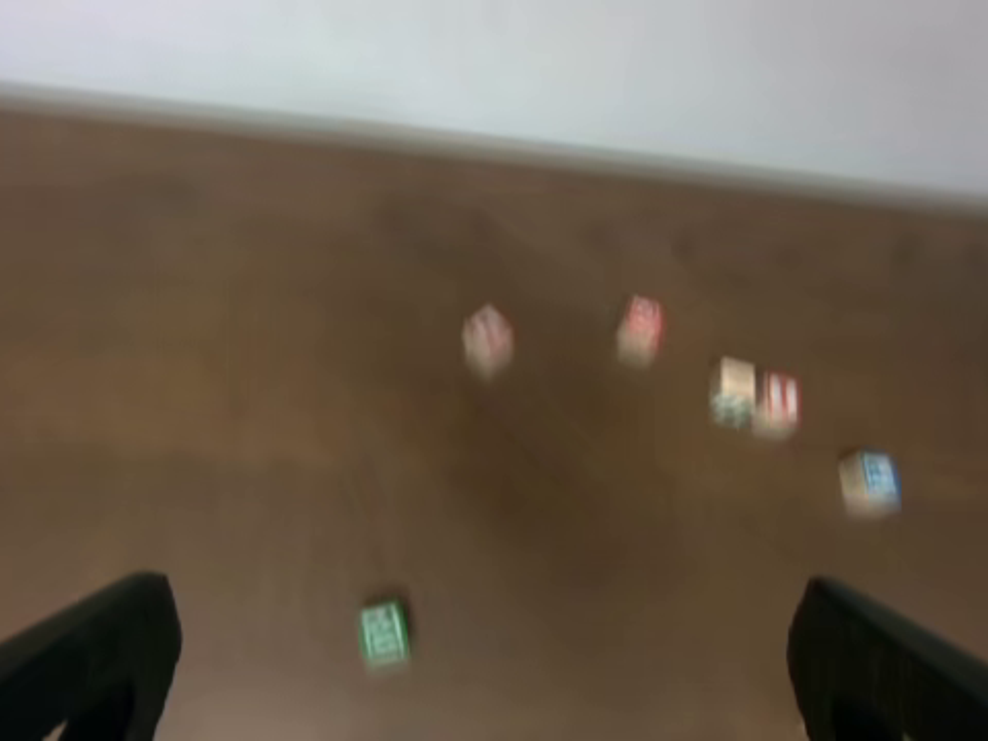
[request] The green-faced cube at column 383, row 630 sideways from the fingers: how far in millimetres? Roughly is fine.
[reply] 64 mm left, more or less.
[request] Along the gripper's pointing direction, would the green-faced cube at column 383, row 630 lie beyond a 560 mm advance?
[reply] No
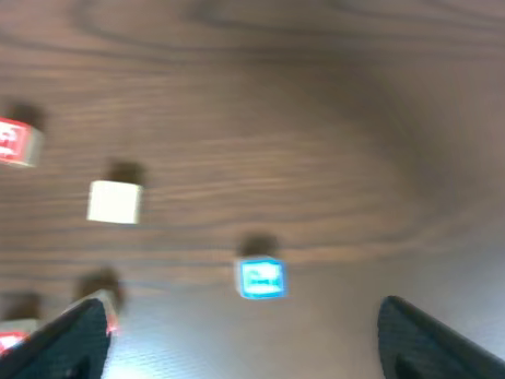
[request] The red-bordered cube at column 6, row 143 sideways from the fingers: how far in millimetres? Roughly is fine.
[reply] 174 mm left, more or less.
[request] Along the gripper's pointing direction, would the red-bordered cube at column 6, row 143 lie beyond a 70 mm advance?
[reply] Yes
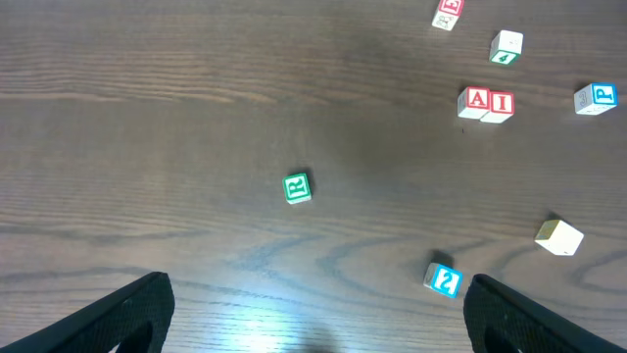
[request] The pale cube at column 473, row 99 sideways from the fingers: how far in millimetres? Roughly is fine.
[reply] 202 mm right, more or less.
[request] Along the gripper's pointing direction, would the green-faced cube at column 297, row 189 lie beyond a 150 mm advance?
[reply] Yes
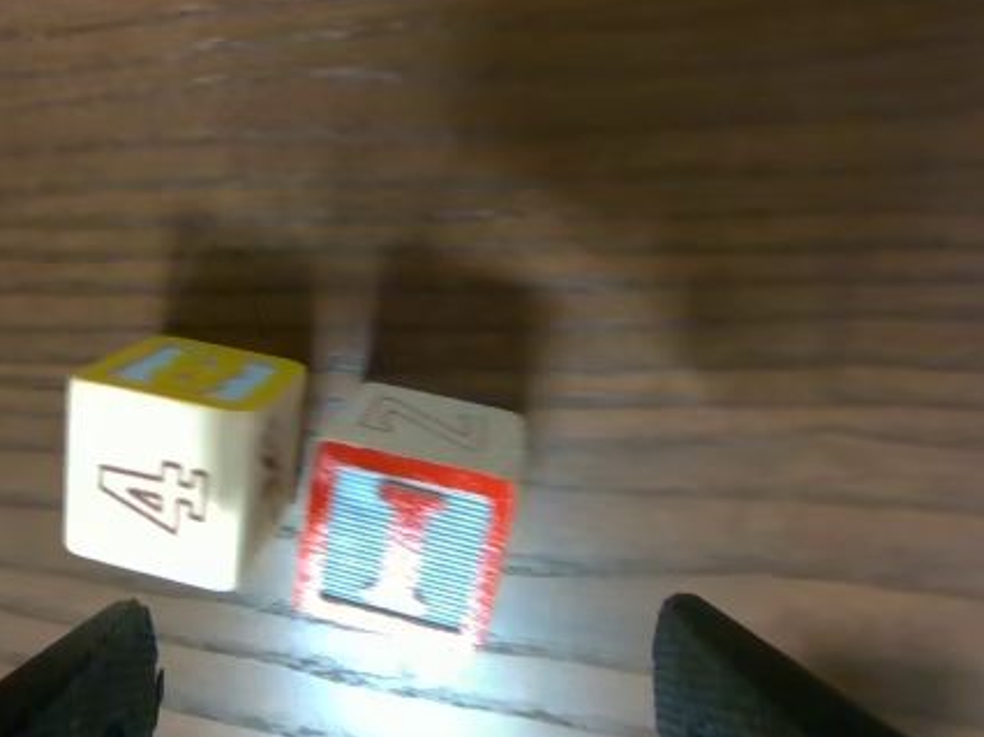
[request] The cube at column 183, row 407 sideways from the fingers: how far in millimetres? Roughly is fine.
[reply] 31 mm left, more or less.
